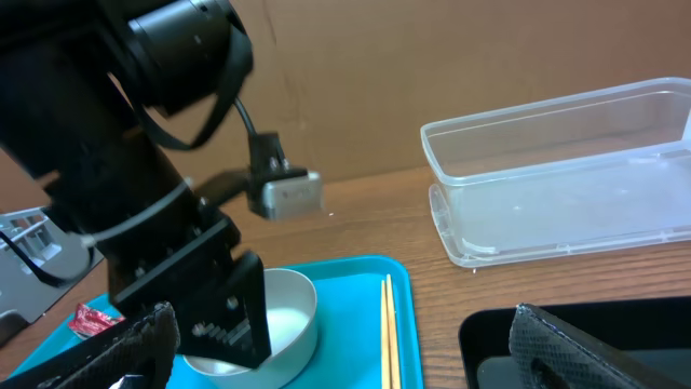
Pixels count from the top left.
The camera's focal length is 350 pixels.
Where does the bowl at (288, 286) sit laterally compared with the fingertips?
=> 55 millimetres left
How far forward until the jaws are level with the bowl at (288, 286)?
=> 207 millimetres
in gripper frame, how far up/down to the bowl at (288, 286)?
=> 159 millimetres down
